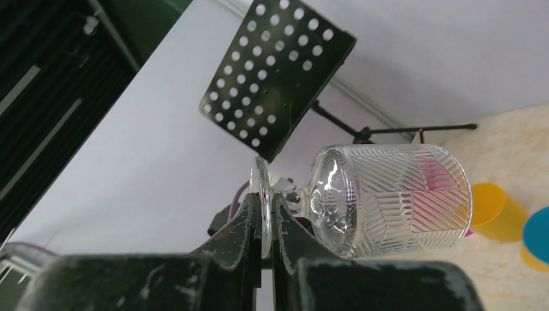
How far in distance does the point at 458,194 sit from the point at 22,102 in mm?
2806

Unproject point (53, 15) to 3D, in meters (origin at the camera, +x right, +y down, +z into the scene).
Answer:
(-1.506, -0.962, 1.882)

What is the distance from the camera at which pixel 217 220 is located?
1.429ft

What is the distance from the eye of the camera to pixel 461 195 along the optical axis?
15.0 centimetres

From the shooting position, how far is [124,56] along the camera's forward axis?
285.6 centimetres

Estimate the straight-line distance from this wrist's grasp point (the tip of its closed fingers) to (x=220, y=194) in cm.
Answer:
79.6

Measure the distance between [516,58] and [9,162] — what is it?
324.7 centimetres

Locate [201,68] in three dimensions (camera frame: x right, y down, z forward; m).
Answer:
(-0.244, -0.294, 0.924)

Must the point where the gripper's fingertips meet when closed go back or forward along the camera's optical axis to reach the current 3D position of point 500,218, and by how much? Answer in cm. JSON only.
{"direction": "forward", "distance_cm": 30.6}

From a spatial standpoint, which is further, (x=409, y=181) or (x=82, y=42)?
(x=82, y=42)

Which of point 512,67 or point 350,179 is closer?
point 350,179

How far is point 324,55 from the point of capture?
0.684m

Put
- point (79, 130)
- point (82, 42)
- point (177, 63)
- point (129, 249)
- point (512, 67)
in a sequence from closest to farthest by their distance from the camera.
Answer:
point (512, 67), point (129, 249), point (177, 63), point (82, 42), point (79, 130)

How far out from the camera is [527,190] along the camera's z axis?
0.570 m

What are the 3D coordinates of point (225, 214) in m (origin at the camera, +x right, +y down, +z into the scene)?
(-0.076, 0.088, 0.433)

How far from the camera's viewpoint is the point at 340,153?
0.154 metres

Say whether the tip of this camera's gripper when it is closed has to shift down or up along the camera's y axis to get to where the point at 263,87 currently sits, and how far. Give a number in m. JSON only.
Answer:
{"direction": "up", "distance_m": 0.207}

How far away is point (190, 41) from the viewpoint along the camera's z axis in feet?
3.026

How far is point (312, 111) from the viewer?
3.310 feet

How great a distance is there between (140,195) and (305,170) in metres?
0.547

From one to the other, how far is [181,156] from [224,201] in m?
0.199

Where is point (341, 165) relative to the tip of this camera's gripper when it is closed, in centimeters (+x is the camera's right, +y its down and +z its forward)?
(4.0, -1.6, 0.2)

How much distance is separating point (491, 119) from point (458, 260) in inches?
16.04

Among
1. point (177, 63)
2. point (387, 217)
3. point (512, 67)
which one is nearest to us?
point (387, 217)

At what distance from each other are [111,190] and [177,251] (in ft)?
0.913

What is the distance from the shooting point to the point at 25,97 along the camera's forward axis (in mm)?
2075

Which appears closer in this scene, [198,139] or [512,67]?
[512,67]
